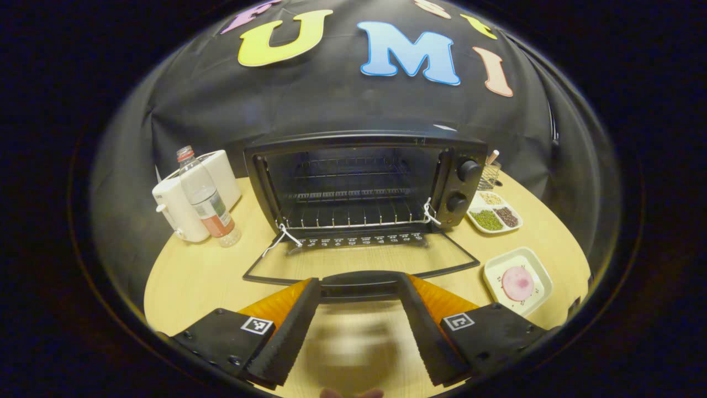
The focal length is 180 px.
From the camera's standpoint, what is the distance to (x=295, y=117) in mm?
475

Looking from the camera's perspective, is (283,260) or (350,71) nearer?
(283,260)

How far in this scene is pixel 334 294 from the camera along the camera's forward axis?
0.156 m

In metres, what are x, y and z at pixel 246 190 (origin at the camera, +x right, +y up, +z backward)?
(-0.342, 0.040, -0.485)

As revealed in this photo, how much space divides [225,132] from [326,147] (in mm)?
546

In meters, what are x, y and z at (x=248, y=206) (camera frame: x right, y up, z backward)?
(-0.282, -0.013, -0.415)

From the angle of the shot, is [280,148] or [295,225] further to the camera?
[295,225]

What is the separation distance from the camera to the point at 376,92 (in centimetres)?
44.3

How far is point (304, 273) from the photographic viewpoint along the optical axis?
0.255m

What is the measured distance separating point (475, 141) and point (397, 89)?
38.9 centimetres

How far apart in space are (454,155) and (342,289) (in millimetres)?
232

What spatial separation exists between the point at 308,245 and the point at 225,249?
0.194m

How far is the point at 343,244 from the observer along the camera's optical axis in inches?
11.92

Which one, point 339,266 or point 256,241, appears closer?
point 339,266

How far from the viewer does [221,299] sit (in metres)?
0.194

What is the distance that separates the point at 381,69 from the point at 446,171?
448 millimetres

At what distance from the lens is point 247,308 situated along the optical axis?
0.260 feet

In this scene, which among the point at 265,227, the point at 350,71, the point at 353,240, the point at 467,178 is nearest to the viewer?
the point at 467,178

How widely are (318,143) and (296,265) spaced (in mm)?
219

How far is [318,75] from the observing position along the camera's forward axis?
1.303 feet

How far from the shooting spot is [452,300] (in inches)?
3.43

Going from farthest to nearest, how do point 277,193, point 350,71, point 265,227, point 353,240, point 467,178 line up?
point 350,71 → point 265,227 → point 353,240 → point 277,193 → point 467,178

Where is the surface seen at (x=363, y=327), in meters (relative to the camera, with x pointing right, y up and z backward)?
(0.013, -0.188, -0.177)
